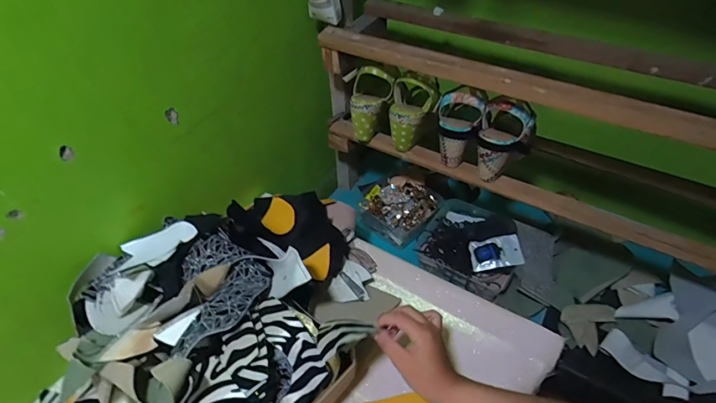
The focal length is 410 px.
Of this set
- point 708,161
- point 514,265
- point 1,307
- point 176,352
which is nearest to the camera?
point 176,352

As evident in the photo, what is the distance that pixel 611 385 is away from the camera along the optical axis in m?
0.703

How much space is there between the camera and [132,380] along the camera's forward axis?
0.483 meters

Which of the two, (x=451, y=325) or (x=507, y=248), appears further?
(x=507, y=248)

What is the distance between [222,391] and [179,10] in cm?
48.1

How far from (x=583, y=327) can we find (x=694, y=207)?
351 mm

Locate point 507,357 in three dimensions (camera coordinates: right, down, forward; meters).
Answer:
(0.230, 0.241, 0.628)

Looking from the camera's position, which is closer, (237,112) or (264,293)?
(264,293)

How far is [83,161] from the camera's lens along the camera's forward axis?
51.6cm

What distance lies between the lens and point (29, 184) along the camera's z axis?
0.474 metres

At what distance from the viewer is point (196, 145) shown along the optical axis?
66.2 centimetres

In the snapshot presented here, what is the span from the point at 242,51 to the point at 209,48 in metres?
0.074

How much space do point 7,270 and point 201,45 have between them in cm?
38.2

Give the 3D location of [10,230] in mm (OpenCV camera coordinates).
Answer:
(-404, 34, 474)

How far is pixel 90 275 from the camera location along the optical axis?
0.583 meters

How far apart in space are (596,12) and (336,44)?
1.605ft

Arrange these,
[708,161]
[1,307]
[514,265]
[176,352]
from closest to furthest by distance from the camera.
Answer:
[176,352] < [1,307] < [708,161] < [514,265]

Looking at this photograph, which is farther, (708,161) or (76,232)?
(708,161)

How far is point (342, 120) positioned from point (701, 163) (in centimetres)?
63.8

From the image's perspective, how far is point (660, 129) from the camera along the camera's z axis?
520 mm

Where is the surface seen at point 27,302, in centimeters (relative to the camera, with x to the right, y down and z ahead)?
(-43.0, 13.1, 52.9)

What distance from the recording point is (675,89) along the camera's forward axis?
65.6 cm

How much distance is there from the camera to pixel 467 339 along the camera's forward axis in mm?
646
